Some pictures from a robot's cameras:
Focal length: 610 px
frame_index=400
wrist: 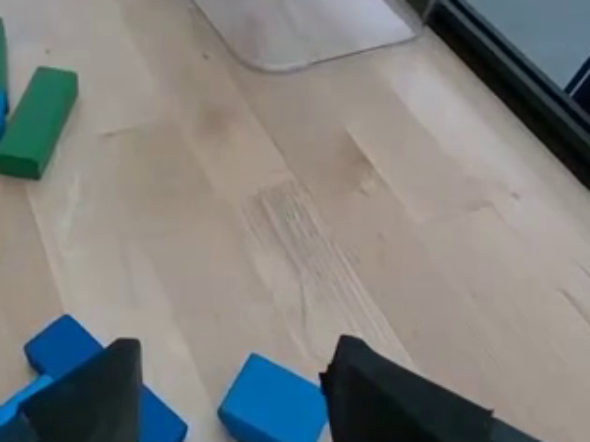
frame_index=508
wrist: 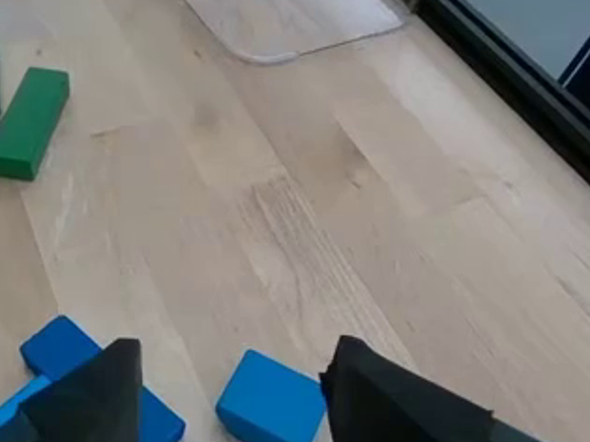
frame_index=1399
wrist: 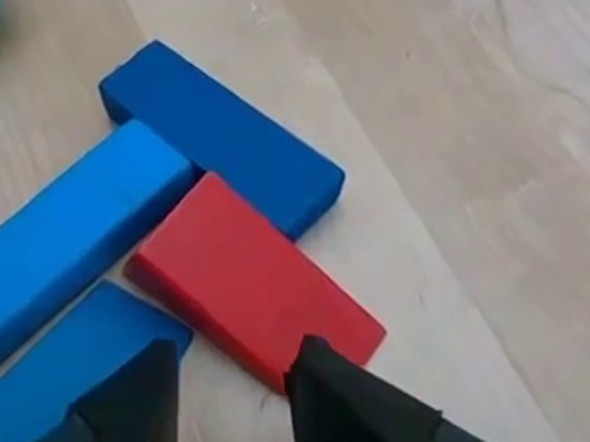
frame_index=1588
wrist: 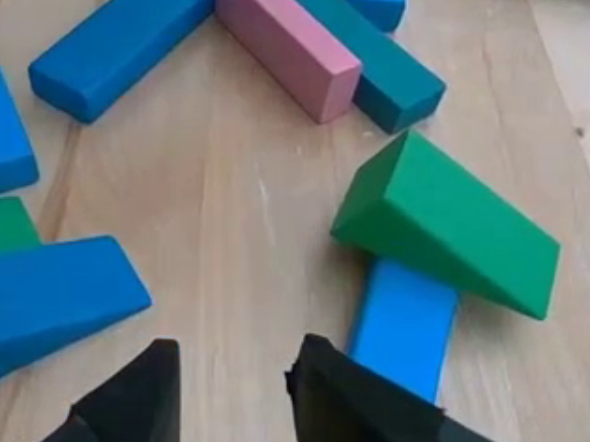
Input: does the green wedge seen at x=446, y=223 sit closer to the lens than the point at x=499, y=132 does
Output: Yes
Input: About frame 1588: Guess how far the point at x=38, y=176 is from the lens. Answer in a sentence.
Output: Seen from the camera, the point at x=38, y=176 lies at a depth of 19.9 cm.
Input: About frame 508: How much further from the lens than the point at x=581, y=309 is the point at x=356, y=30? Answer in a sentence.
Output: The depth of the point at x=356, y=30 exceeds that of the point at x=581, y=309 by 11.9 cm.
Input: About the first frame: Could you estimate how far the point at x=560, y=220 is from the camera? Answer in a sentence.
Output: The scene depth at the point at x=560, y=220 is 36.4 cm.
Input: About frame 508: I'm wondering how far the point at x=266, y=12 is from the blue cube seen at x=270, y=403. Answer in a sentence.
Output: The blue cube seen at x=270, y=403 and the point at x=266, y=12 sit about 29.7 cm from each other.
